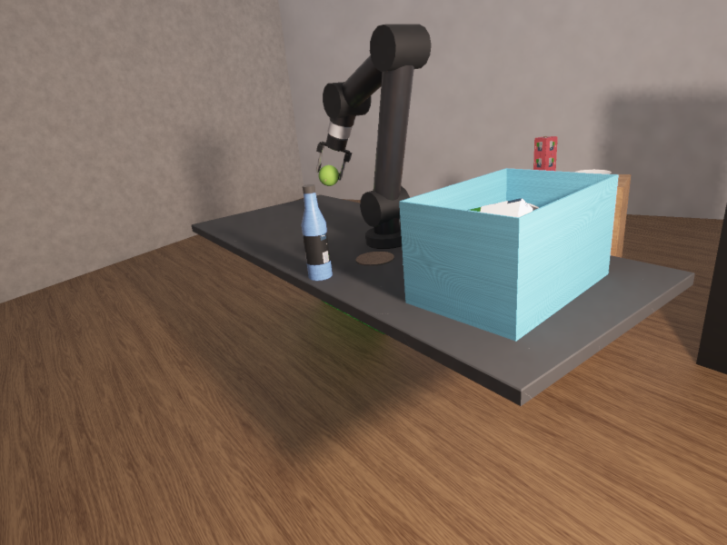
Along the viewing direction, how far away is the coaster at x=374, y=258 in centimetres? Reply in plain English. It's roughly 126.9 centimetres from the lens.
Range to the spot at pixel x=572, y=197 in centimetres? Reply in plain English. Roughly 84.6 centimetres from the viewpoint.
Work out how far the bottle at x=315, y=237 is from the camera's viewpoint. Give it in centimetres. Reply in plain English. Close to 112.6 centimetres.
Please determine how far apart the coaster at x=374, y=258 and the spot at pixel x=383, y=346 are. Give it in centimetres. Reply in plain English. Around 109.2 centimetres, point to point.
how far away is the spot at pixel x=472, y=282 from the camera in this shot
Give it in centimetres. Reply in plain English. That's 84.6 centimetres.
